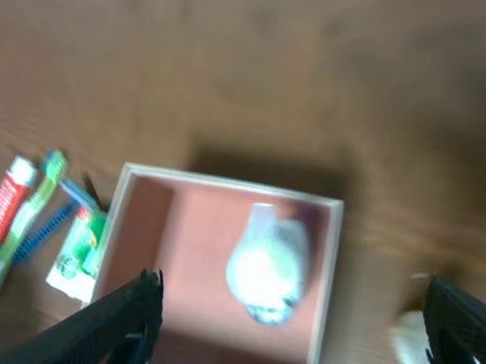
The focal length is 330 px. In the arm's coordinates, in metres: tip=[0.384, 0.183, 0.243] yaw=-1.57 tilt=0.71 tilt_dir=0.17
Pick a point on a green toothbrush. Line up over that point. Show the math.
Green toothbrush: pixel (55, 167)
Where the gripper would land: (324, 280)
Gap right in the image ~ -0.329 m
Gap up in the image ~ 0.127 m
Image right, in the arm's axes = (cos(yaw), sin(yaw)) = (cos(-1.57), sin(-1.57)) = (0.001, -1.000)
Image up, in the arm's axes = (-sin(yaw), cos(yaw)) = (1.000, 0.001)
Move = gap right * image right + gap up * image up = -0.329 * (0.001, -1.000) + 0.127 * (1.000, 0.001) = (0.127, 0.329) m
New position = tip + move = (0.384, 0.183) + (0.127, 0.329) = (0.511, 0.512) m
Distance to move = sqrt(0.127**2 + 0.329**2) = 0.353 m
Lined up already (within 0.02 m)? 0.353 >= 0.02, so no
